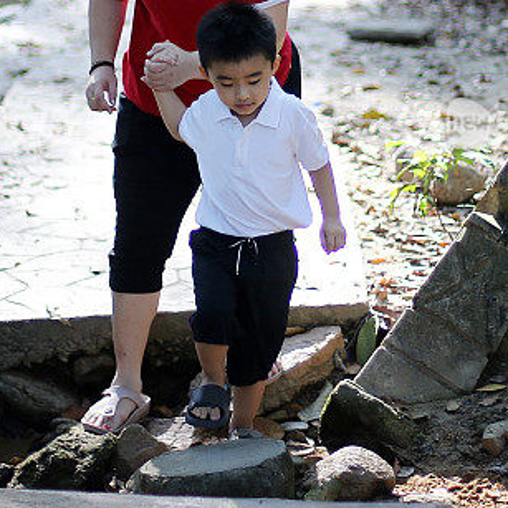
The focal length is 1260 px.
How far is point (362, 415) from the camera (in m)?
3.400
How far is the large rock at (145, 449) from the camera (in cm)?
335.9
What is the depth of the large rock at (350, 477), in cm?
306.4
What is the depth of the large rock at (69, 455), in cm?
329.9
